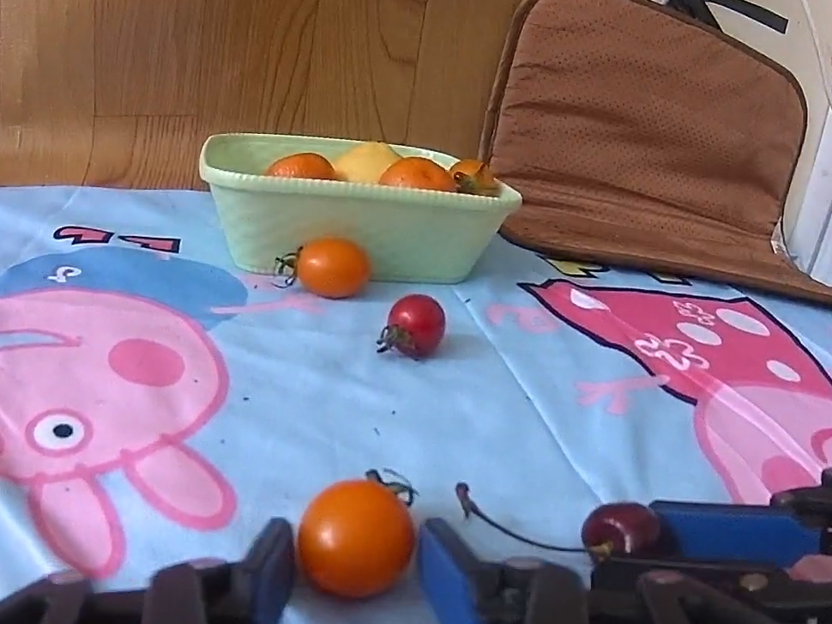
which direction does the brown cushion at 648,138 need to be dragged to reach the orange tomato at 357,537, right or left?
left
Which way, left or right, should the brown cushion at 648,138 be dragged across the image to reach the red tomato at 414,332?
left
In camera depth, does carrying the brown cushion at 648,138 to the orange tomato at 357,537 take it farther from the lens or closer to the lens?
closer
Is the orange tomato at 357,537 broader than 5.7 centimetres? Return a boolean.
false
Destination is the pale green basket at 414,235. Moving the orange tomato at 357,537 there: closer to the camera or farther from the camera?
farther
